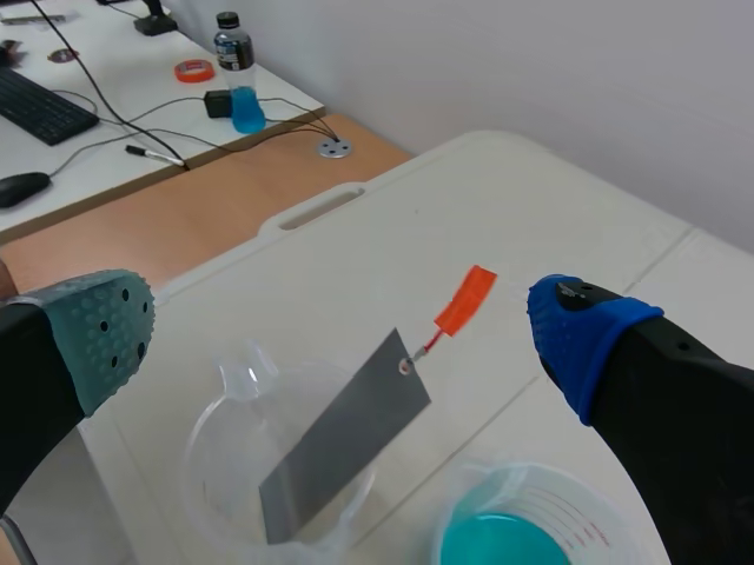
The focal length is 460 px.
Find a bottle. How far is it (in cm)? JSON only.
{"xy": [236, 71], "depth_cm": 87.3}
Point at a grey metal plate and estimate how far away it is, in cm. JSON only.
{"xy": [341, 441], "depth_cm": 23.2}
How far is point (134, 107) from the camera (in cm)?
102.0
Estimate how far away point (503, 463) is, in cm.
31.3
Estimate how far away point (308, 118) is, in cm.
101.7
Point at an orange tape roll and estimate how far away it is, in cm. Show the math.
Pixel: (194, 71)
Opposite edges: (173, 71), (215, 71)
Span in pixels = 215 - 173 = 42 px
Actual span ≈ 10.3 cm
Distance = focal length × actual span / span in pixels = 460 × 10.3 / 42 = 112.8 cm
